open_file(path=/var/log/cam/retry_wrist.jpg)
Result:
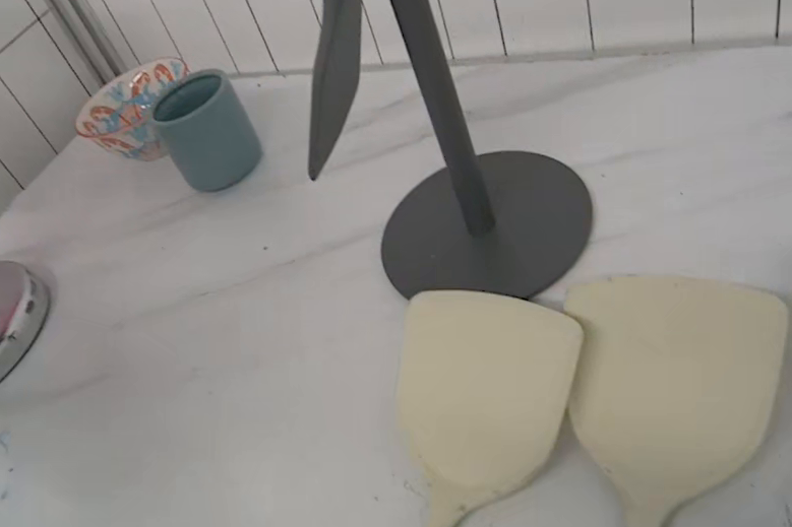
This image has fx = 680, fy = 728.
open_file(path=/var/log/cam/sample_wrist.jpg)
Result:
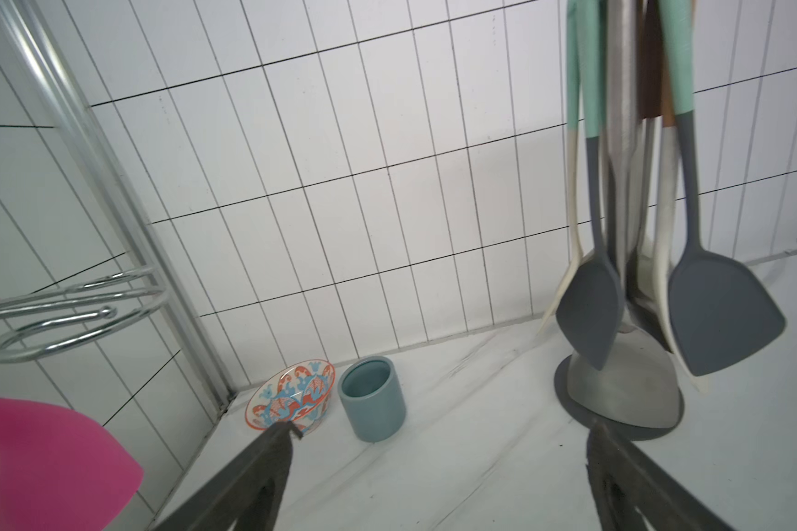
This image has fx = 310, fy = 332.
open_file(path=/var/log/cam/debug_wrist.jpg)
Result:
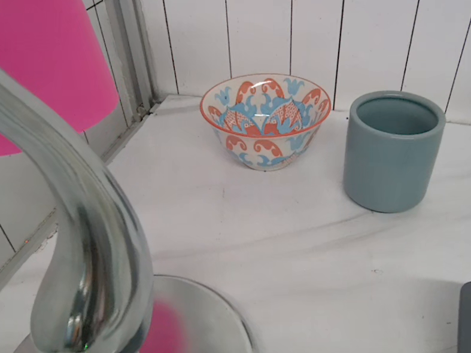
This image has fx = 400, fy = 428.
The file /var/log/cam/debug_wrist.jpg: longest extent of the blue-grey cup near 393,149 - 4 inches
